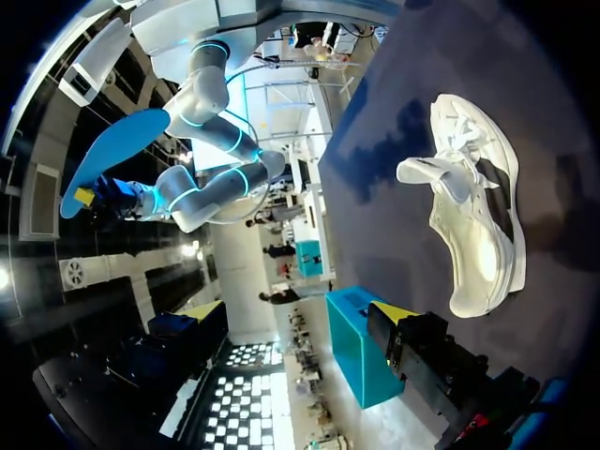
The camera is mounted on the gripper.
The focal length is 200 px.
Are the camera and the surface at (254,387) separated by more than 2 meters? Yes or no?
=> yes
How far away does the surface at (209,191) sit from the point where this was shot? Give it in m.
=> around 0.518 meters
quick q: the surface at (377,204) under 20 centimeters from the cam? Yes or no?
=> no
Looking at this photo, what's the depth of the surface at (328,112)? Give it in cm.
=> around 263.4 centimeters
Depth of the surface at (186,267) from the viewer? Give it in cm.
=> around 591.7 centimeters
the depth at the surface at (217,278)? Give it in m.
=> around 6.916 meters
